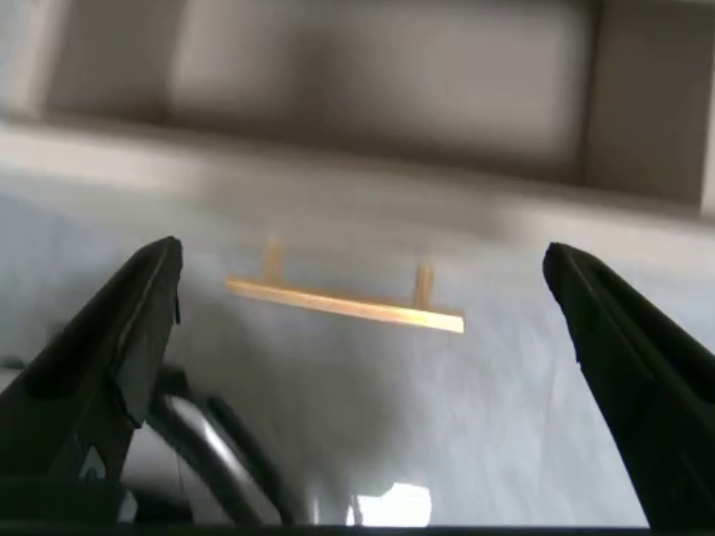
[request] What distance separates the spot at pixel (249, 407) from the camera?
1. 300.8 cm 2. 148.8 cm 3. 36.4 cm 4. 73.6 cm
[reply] 4.
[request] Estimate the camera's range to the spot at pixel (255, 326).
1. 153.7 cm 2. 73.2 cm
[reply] 2.
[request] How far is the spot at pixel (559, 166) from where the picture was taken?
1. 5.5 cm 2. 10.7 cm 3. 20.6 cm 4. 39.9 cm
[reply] 4.
